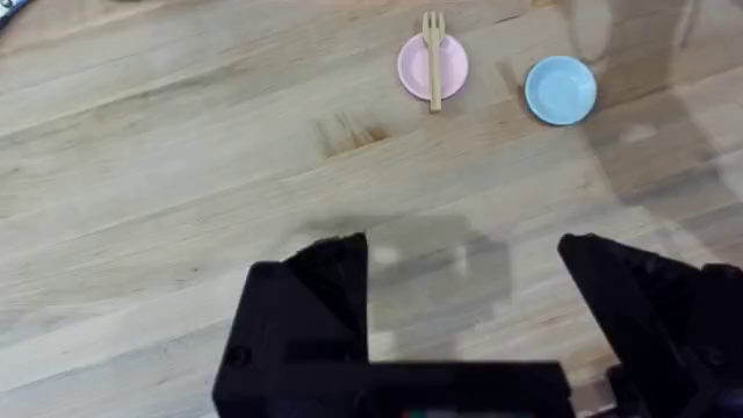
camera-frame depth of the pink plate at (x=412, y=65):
0.481 m
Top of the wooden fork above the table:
0.016 m
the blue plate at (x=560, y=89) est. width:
0.079 m
